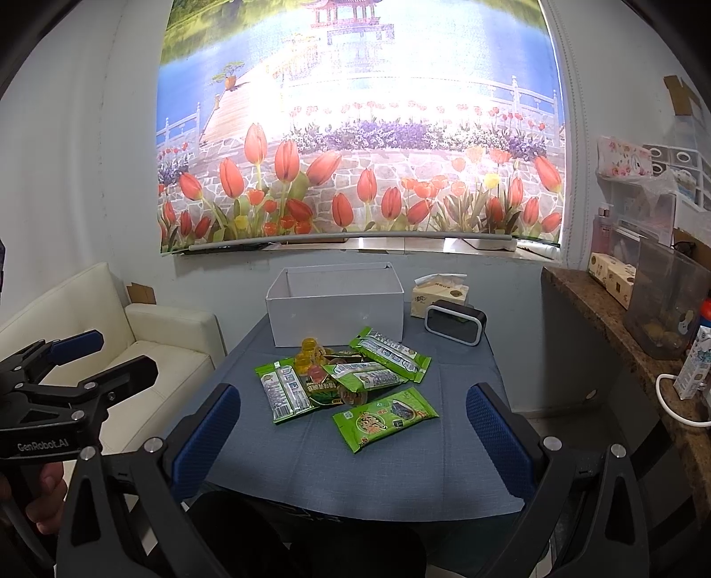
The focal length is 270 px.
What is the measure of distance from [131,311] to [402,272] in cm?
130.5

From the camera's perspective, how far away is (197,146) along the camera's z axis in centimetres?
69.0

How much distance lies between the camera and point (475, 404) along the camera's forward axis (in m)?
0.10

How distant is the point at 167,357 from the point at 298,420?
2.883 ft

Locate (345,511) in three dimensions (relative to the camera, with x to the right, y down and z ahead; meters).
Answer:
(-0.008, 0.250, 0.265)

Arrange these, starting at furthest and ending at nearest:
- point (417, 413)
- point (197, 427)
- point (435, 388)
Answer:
point (435, 388)
point (417, 413)
point (197, 427)

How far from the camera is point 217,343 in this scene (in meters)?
1.06

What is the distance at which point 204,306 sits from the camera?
3.405 ft

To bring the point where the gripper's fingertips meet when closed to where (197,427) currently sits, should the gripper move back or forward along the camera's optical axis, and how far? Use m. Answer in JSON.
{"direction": "back", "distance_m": 0.053}

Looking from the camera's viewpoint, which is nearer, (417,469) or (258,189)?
(417,469)

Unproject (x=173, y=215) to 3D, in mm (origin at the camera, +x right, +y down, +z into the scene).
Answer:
(-651, -333, 805)

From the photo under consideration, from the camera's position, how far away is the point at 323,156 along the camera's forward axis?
2.254 ft

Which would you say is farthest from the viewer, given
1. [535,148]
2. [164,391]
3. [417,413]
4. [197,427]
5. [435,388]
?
[164,391]

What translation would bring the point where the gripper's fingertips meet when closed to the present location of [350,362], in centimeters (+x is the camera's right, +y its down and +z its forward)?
(-0.2, 6.4, 36.3)

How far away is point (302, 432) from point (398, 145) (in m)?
0.72

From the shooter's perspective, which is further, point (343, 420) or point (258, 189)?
point (258, 189)

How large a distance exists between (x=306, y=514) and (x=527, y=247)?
982mm

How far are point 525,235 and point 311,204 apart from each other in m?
0.68

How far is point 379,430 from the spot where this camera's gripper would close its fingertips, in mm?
274

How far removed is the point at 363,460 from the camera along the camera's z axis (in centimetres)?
33.5

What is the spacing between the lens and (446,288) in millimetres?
640

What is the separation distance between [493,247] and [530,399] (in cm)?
68.0

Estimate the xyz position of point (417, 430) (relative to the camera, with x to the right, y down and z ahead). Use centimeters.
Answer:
(10.0, 18.7, 37.7)

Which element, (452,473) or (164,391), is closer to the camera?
(452,473)

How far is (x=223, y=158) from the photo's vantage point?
0.70 metres

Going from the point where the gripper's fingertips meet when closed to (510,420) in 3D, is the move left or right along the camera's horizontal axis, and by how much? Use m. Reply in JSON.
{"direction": "right", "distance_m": 0.055}

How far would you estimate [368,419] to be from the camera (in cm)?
38.6
